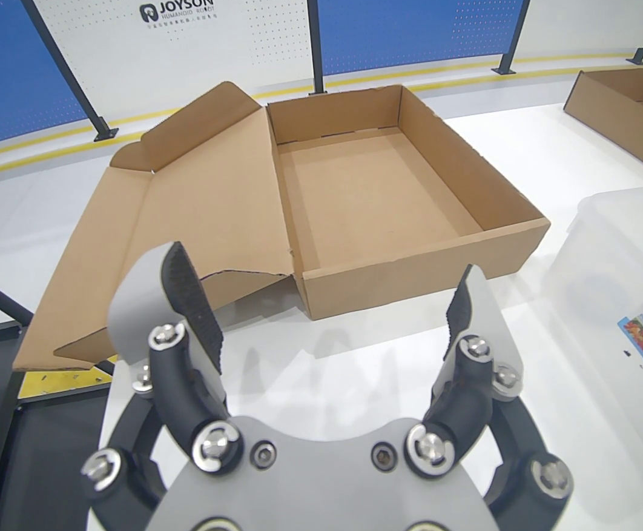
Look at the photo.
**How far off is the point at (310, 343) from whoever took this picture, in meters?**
roughly 0.261 meters

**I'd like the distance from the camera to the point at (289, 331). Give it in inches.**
roughly 10.6 inches

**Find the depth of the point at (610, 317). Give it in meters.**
roughly 0.204 meters

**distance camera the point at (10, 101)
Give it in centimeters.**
roughly 130.8 centimeters

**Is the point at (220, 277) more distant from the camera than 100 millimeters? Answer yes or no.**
yes

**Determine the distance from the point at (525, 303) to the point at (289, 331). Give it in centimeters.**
roughly 21.8 centimeters

